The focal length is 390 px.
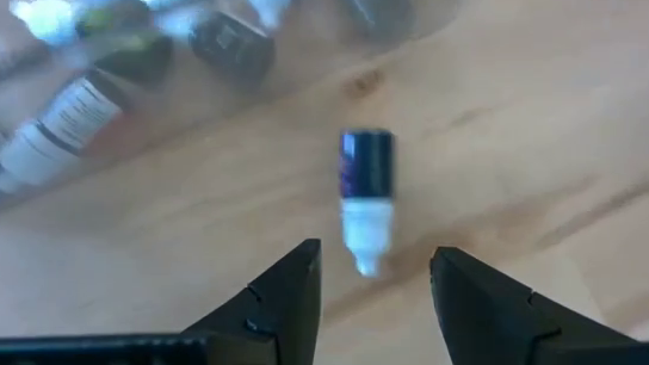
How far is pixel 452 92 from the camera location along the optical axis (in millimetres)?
159

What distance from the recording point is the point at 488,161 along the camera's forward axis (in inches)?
6.07

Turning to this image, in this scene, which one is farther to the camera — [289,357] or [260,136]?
[260,136]

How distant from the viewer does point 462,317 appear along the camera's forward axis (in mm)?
83

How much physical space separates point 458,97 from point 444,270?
92 mm

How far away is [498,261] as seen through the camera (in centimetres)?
14.8

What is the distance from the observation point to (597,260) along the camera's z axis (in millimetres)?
146

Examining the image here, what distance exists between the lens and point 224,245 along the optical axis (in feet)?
0.513

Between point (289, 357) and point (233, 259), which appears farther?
point (233, 259)

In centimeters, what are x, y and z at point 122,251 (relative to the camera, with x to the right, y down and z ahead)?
(-8.0, 2.7, 15.6)

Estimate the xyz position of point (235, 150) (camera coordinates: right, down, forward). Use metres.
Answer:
(-0.036, -0.013, 0.160)

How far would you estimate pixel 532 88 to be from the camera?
16.0cm

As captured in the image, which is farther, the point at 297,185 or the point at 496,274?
the point at 297,185

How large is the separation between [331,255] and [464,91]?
0.289 ft

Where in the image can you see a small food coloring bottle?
[366, 193]

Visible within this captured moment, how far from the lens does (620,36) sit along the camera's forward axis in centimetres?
16.4

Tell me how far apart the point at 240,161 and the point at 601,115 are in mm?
154

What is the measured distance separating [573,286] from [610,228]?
29 mm
